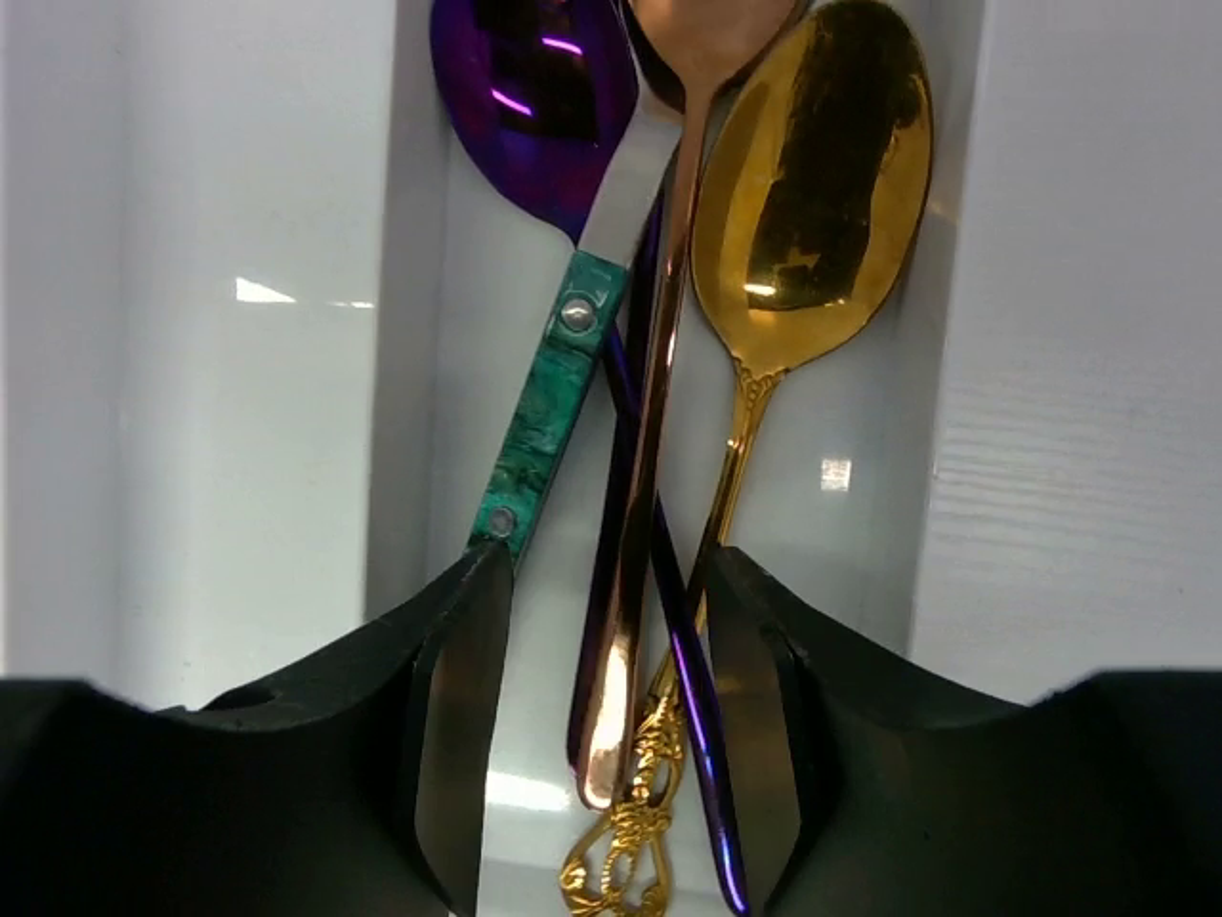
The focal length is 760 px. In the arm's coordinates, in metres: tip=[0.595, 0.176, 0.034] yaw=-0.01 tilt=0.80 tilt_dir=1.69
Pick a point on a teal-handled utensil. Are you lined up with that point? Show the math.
Teal-handled utensil: pixel (543, 423)
Going straight down, the gripper lands at: (612, 549)
Error right in the image ≈ -0.013 m
Error up in the image ≈ 0.027 m
Image right, in the arm's axes = (cos(yaw), sin(yaw)) = (cos(-0.01), sin(-0.01)) = (1.000, -0.010)
Image up, in the arm's axes = (-sin(yaw), cos(yaw)) = (0.010, 1.000)
Move = error right × image right + error up × image up = -0.013 × (1.000, -0.010) + 0.027 × (0.010, 1.000) = (-0.013, 0.027) m
Target = tip + move = (0.595, 0.176) + (-0.013, 0.027) = (0.582, 0.203) m
Distance to move = √((-0.013)² + 0.027²) = 0.030 m
Lined up (within 0.02 m)? 0.030 ≥ 0.02, so no
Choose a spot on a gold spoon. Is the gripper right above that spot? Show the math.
Gold spoon: pixel (812, 172)
Going straight down, the gripper lands at: (612, 549)
Error right in the image ≈ 0.038 m
Error up in the image ≈ 0.071 m
Image right, in the arm's axes = (cos(yaw), sin(yaw)) = (cos(-0.01), sin(-0.01)) = (1.000, -0.010)
Image up, in the arm's axes = (-sin(yaw), cos(yaw)) = (0.010, 1.000)
Move = error right × image right + error up × image up = 0.038 × (1.000, -0.010) + 0.071 × (0.010, 1.000) = (0.039, 0.071) m
Target = tip + move = (0.595, 0.176) + (0.039, 0.071) = (0.634, 0.247) m
Distance to move = √(0.039² + 0.071²) = 0.081 m
Lined up (within 0.02 m)? 0.081 ≥ 0.02, so no
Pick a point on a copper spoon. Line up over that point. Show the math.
Copper spoon: pixel (640, 497)
Going straight down, the gripper lands at: (612, 549)
Error right in the image ≈ 0.006 m
Error up in the image ≈ 0.011 m
Image right, in the arm's axes = (cos(yaw), sin(yaw)) = (cos(-0.01), sin(-0.01)) = (1.000, -0.010)
Image up, in the arm's axes = (-sin(yaw), cos(yaw)) = (0.010, 1.000)
Move = error right × image right + error up × image up = 0.006 × (1.000, -0.010) + 0.011 × (0.010, 1.000) = (0.006, 0.011) m
Target = tip + move = (0.595, 0.176) + (0.006, 0.011) = (0.601, 0.187) m
Distance to move = √(0.006² + 0.011²) = 0.013 m
Lined up to begin with (within 0.02 m)? 0.013 < 0.02, so yes
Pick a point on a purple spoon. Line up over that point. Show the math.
Purple spoon: pixel (526, 85)
Going straight down, the gripper lands at: (612, 549)
Error right in the image ≈ -0.014 m
Error up in the image ≈ 0.091 m
Image right, in the arm's axes = (cos(yaw), sin(yaw)) = (cos(-0.01), sin(-0.01)) = (1.000, -0.010)
Image up, in the arm's axes = (-sin(yaw), cos(yaw)) = (0.010, 1.000)
Move = error right × image right + error up × image up = -0.014 × (1.000, -0.010) + 0.091 × (0.010, 1.000) = (-0.013, 0.091) m
Target = tip + move = (0.595, 0.176) + (-0.013, 0.091) = (0.582, 0.267) m
Distance to move = √((-0.013)² + 0.091²) = 0.092 m
Lined up to begin with (within 0.02 m)? 0.092 ≥ 0.02, so no
